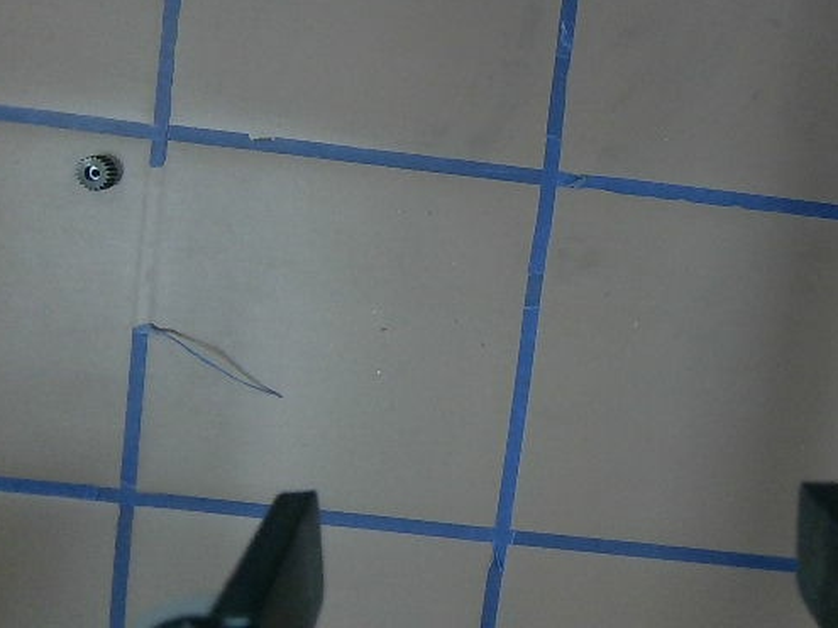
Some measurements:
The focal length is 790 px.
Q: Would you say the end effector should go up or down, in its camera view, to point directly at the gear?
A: up
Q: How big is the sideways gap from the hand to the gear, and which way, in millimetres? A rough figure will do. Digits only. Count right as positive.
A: -260
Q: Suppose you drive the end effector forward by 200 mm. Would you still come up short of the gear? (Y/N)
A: Y
